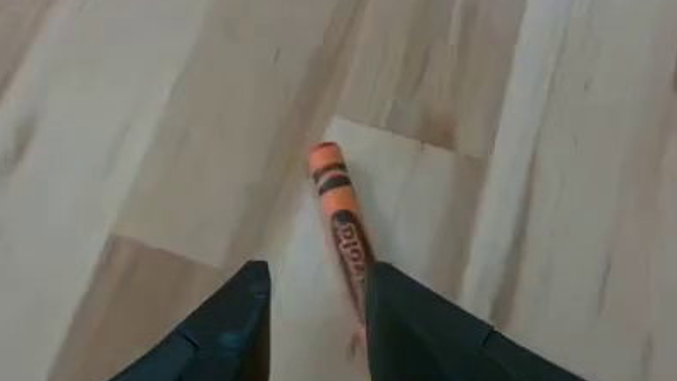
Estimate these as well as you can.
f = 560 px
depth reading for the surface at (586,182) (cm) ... 16
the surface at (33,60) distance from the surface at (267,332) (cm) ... 11
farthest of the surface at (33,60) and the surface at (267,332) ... surface at (33,60)
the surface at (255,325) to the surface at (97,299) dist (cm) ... 7
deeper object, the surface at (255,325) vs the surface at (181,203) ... surface at (181,203)
